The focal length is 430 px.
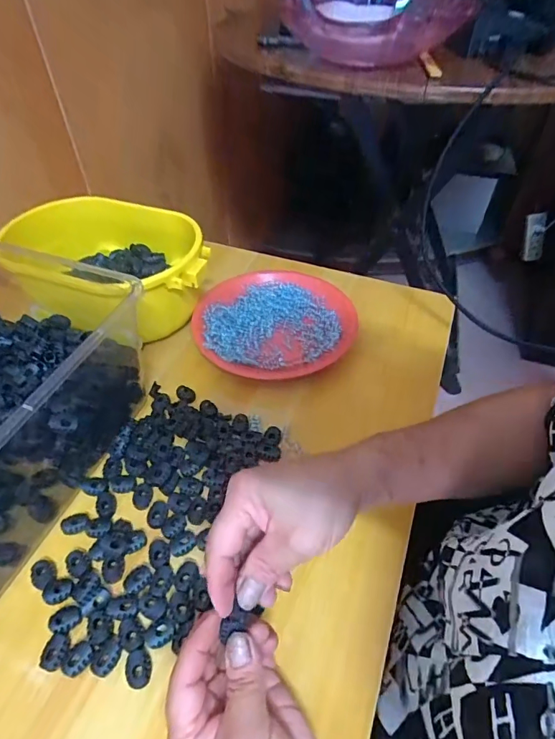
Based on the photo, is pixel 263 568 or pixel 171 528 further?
pixel 171 528

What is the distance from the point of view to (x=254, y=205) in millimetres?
1273

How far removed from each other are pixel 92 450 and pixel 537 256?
132.0cm

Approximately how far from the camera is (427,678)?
29.3 centimetres

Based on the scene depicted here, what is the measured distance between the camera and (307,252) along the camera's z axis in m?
1.452

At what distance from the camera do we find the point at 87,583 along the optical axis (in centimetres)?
33.2

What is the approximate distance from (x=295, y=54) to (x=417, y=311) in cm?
46.1

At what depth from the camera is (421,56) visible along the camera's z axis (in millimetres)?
570

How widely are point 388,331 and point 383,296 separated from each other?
0.066m

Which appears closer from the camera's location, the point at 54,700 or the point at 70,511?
the point at 54,700

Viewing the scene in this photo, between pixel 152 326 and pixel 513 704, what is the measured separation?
0.445m

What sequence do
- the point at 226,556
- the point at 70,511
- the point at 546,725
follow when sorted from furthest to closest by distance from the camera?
the point at 70,511, the point at 226,556, the point at 546,725

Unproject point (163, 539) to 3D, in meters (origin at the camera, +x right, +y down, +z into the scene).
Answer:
(-0.096, 0.144, 0.360)

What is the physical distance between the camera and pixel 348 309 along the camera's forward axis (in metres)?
0.534

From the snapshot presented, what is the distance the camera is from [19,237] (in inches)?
21.99

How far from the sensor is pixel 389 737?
11.39 inches

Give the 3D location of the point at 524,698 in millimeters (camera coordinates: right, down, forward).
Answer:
(109, 146, 188)

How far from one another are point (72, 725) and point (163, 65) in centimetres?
118.8

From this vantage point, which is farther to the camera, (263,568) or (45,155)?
(45,155)

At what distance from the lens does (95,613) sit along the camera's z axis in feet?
1.045

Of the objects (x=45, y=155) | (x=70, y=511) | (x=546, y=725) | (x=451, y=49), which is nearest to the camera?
(x=546, y=725)

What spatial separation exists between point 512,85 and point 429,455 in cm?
46.3

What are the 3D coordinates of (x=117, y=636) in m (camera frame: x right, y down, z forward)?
(-0.116, 0.194, 0.309)
